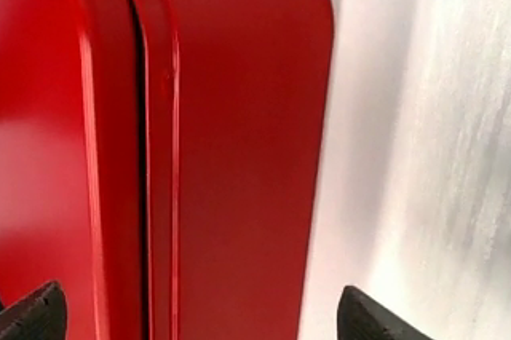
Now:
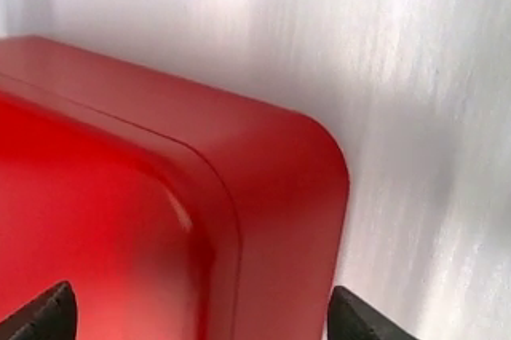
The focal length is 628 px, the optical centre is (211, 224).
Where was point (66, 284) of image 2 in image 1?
on the gripper
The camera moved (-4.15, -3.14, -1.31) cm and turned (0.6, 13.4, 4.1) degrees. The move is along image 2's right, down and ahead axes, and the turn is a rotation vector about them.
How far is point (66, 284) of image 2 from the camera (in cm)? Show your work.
Match in image 1: it moves with the camera, so can't triangulate
Depth ≈ 14.7 cm
